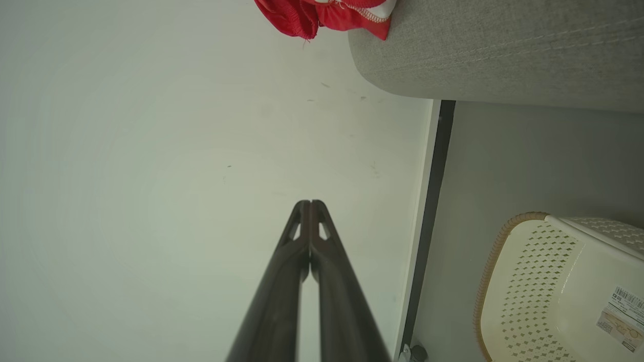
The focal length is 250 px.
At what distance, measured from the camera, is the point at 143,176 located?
59.9 centimetres

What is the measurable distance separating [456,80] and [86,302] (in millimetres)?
1071

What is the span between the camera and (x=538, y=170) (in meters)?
0.444

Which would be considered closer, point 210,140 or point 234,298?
point 210,140

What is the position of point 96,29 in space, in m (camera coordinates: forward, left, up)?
(0.483, 0.443, 0.299)

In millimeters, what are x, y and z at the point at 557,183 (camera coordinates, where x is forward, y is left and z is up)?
(412, -402, -4)

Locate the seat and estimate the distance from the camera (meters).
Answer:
[505,53], 0.164 meters

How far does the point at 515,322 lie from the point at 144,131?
849mm

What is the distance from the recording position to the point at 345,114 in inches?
23.96

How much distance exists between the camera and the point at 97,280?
2.229 feet

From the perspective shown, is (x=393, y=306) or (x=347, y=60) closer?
(x=347, y=60)

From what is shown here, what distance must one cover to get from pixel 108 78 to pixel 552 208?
895 millimetres

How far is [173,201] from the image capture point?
633 mm

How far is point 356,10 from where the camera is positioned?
0.242 m

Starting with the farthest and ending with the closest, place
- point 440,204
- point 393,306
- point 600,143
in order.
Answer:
point 393,306 > point 440,204 > point 600,143

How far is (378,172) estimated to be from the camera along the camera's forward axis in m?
0.671

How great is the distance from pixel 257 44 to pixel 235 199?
36.5 centimetres

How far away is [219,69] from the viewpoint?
0.543m
